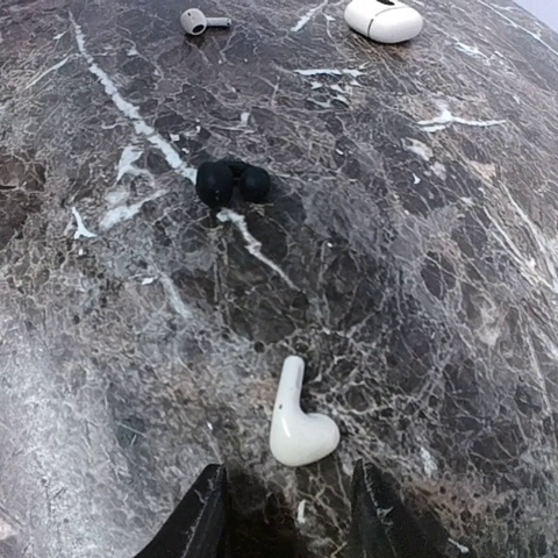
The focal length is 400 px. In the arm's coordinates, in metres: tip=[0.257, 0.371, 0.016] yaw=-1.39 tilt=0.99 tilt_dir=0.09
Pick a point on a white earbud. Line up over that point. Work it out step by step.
White earbud: at (301, 438)
Going straight down, the gripper lands at: (286, 483)
Offset right in the image ≈ 0.002 m
Offset up in the image ≈ 0.011 m
Image right, in the arm's axes = (cos(yaw), sin(yaw)) = (cos(-1.39), sin(-1.39)) = (0.180, -0.984)
Image up, in the arm's axes = (-sin(yaw), cos(yaw)) = (0.984, 0.180)
Move = offset right * image right + offset up * image up = 0.002 * (0.180, -0.984) + 0.011 * (0.984, 0.180) = (0.011, 0.000) m
Target = tip + move = (0.257, 0.371) + (0.011, 0.000) = (0.268, 0.371) m
Distance to move = sqrt(0.011^2 + 0.000^2) = 0.011 m
Lined up already (within 0.02 m)? 0.011 < 0.02, so yes
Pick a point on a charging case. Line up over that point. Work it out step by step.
Charging case: at (388, 22)
Going straight down, the gripper lands at: (286, 483)
Offset right in the image ≈ 0.061 m
Offset up in the image ≈ 0.244 m
Image right, in the arm's axes = (cos(yaw), sin(yaw)) = (cos(-1.39), sin(-1.39)) = (0.180, -0.984)
Image up, in the arm's axes = (-sin(yaw), cos(yaw)) = (0.984, 0.180)
Move = offset right * image right + offset up * image up = 0.061 * (0.180, -0.984) + 0.244 * (0.984, 0.180) = (0.251, -0.016) m
Target = tip + move = (0.257, 0.371) + (0.251, -0.016) = (0.508, 0.355) m
Distance to move = sqrt(0.251^2 + (-0.016)^2) = 0.252 m
Lined up already (within 0.02 m)? 0.252 >= 0.02, so no
